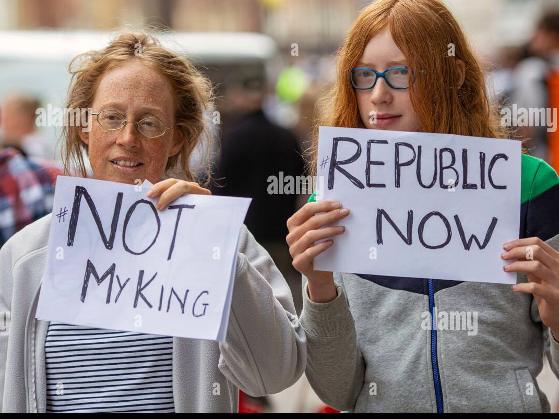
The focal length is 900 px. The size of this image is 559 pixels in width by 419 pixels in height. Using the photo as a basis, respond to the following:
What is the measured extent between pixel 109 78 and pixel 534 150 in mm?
4466

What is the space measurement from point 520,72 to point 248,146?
214cm

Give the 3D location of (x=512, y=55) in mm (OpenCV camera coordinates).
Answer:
(2132, -1412, 8176)

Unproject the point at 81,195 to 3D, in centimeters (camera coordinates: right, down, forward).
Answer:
(-44, -3, 200)

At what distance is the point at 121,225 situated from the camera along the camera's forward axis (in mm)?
1995

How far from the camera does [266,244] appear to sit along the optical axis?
22.9 feet

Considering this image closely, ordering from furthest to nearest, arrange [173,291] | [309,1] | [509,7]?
[309,1]
[509,7]
[173,291]

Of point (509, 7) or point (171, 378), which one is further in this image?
point (509, 7)

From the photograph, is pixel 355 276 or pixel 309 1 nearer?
pixel 355 276

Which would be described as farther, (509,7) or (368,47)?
(509,7)

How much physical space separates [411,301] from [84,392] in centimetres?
77

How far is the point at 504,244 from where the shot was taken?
192cm

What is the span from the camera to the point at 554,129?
588 cm

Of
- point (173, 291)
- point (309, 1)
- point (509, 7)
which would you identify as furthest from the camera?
point (309, 1)

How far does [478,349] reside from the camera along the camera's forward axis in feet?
6.53

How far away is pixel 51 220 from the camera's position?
2051 millimetres

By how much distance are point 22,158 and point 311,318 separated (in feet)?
5.63

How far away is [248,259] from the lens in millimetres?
2095

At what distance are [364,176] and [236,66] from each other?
48.5ft

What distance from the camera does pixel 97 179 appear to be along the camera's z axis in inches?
80.6

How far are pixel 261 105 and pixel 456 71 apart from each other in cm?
512

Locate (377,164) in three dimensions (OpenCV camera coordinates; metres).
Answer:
(0.22, -0.10, 2.00)
